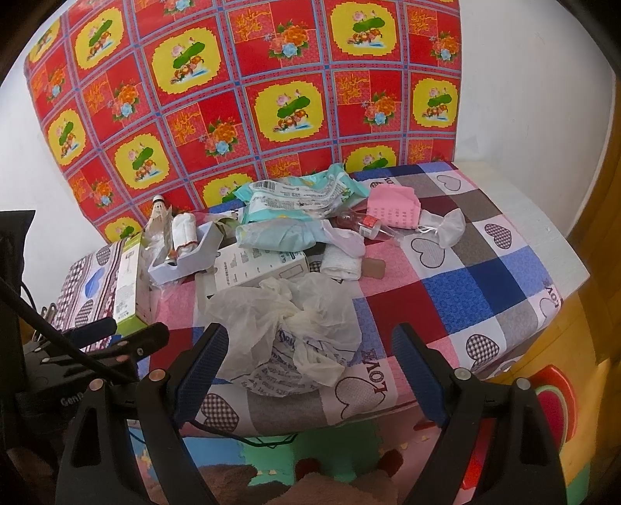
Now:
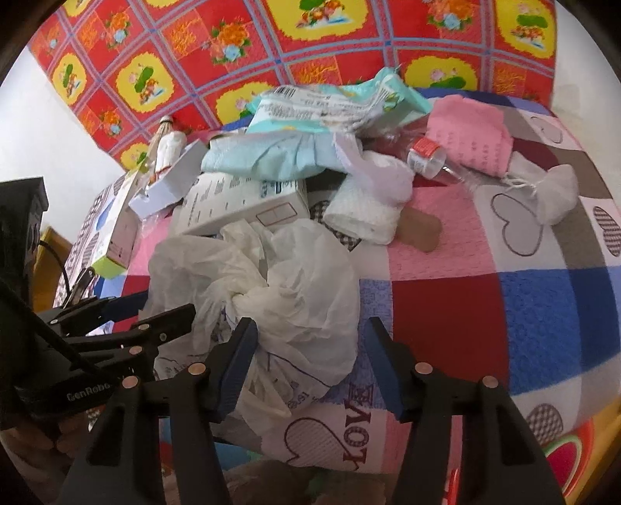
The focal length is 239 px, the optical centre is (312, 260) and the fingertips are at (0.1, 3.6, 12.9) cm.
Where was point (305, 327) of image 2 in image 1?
[332, 325]
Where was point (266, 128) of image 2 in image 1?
[267, 216]
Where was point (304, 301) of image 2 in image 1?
[328, 313]
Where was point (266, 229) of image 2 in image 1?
[289, 281]
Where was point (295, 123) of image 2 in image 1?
[286, 212]
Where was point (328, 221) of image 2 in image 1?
[323, 272]
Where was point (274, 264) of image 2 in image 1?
[306, 298]
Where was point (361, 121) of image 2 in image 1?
[329, 209]
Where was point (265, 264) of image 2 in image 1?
[296, 299]
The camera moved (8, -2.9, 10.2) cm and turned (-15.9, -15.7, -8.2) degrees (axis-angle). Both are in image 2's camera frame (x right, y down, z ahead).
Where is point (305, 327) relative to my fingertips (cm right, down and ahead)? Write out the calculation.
In image 1: (332, 325)
Lens distortion: small
With the camera's turn undone = (332, 325) rotated by (15.9, 15.7, 8.2) degrees = (394, 266)
Disparity in x = 394 - 305 = 89 px
Pixels from centre = 394 - 312 = 82 px
Depth = (focal length * move right - pixels from centre * move ahead) / disparity = (239 * 8 - 82 * 10.2) / 89 = (1912 - 836.4) / 89 = 1075.6 / 89 = 12.1 cm
Right of the camera = (x - centre x) * depth / focal length = (305 - 312) * 12.1 / 239 = -0.4 cm
Down from the camera = (y - centre y) * depth / focal length = (327 - 260) * 12.1 / 239 = 3.4 cm
Offset = (right, down, depth) - fingertips = (-0.4, 3.4, 12.1) - (0.1, 3.6, 12.9) = (-0.5, -0.2, -0.8) cm
Between the fingers? yes
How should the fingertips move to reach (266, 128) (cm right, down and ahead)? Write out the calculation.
In image 1: (267, 216)
Lens distortion: large, but it has little effect on this depth
With the camera's turn undone = (267, 216) rotated by (15.9, 15.7, 8.2) degrees = (345, 141)
Disparity in x = 345 - 266 = 79 px
Pixels from centre = 345 - 312 = 33 px
Depth = (focal length * move right - pixels from centre * move ahead) / disparity = (239 * 8 - 33 * 10.2) / 79 = (1912 - 336.6) / 79 = 1575.4 / 79 = 19.9 cm
Right of the camera ~ -4.3 cm
Down from the camera ~ -12.5 cm
Offset = (right, down, depth) - fingertips = (-4.3, -12.5, 19.9) - (0.1, 3.6, 12.9) = (-4.4, -16.1, 7.0) cm
Between the fingers? no
